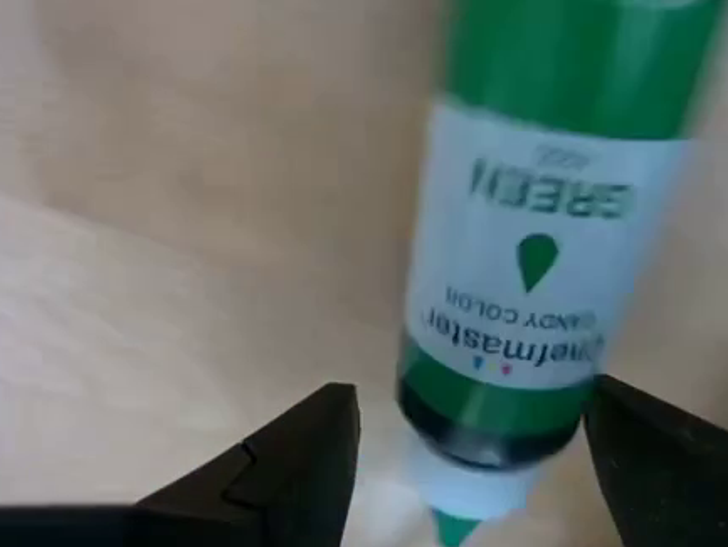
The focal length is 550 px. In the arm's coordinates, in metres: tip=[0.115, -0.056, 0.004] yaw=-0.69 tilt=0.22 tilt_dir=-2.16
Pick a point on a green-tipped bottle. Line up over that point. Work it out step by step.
Green-tipped bottle: pixel (574, 69)
Spot straight below the gripper: (475, 395)
Gap right in the picture ≈ 0.007 m
Gap up in the picture ≈ 0.063 m
Picture right, in the arm's axes = (cos(yaw), sin(yaw)) = (cos(-0.69), sin(-0.69)) = (0.771, -0.637)
Picture up, in the arm's axes = (-sin(yaw), cos(yaw)) = (0.637, 0.771)
Move = gap right · picture right + gap up · picture up = 0.007 · (0.771, -0.637) + 0.063 · (0.637, 0.771) = (0.046, 0.044) m
Goal = tip + move = (0.115, -0.056) + (0.046, 0.044) = (0.161, -0.012) m
Distance to move = √(0.046² + 0.044²) = 0.064 m
Already lined up (within 0.02 m)? 0.064 ≥ 0.02, so no
